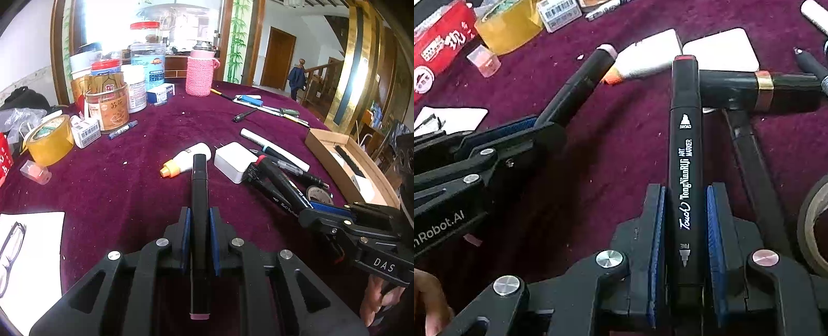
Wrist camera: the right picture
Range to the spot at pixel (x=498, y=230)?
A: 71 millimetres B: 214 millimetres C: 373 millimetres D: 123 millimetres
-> B: 214 millimetres
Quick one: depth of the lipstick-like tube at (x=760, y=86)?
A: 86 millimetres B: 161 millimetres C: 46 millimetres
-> B: 161 millimetres
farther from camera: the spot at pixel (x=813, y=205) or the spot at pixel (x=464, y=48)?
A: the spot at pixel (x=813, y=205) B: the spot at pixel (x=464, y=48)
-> B: the spot at pixel (x=464, y=48)
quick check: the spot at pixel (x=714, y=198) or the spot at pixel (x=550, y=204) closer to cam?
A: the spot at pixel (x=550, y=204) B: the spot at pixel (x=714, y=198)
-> B: the spot at pixel (x=714, y=198)
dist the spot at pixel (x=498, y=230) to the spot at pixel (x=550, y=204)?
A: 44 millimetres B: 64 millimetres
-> A: 44 millimetres
